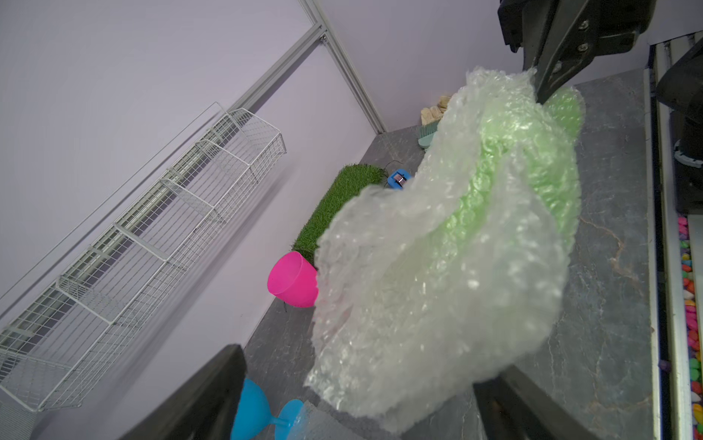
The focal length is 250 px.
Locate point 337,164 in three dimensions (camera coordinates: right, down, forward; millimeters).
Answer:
(-50, -186, 902)

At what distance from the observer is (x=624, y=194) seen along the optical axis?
0.377 meters

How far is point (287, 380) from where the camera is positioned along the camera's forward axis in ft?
1.720

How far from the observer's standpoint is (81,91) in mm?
467

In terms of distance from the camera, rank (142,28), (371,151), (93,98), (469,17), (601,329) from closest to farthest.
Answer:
(601,329) < (93,98) < (142,28) < (469,17) < (371,151)

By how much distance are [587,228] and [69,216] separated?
34.67 inches

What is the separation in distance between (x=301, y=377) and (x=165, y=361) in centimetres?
34.2

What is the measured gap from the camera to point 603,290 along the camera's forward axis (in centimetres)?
32.7

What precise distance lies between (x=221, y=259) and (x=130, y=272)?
0.185 metres

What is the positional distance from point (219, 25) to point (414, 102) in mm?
587

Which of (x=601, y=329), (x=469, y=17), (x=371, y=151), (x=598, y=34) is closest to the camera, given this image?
(x=598, y=34)

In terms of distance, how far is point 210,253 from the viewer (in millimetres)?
651

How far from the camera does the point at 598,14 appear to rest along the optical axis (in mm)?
184

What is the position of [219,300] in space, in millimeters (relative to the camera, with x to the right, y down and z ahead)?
(-349, 197, 664)

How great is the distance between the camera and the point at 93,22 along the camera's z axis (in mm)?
474

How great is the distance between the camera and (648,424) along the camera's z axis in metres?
0.249

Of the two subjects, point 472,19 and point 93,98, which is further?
point 472,19

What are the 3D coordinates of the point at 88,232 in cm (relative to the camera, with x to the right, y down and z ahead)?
(-49.8, 2.3, 47.4)

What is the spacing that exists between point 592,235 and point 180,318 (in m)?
0.828

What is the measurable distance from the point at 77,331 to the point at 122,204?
0.774ft

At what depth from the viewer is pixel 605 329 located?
0.305 meters

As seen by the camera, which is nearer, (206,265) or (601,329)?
(601,329)

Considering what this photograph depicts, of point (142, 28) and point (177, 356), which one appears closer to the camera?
point (142, 28)
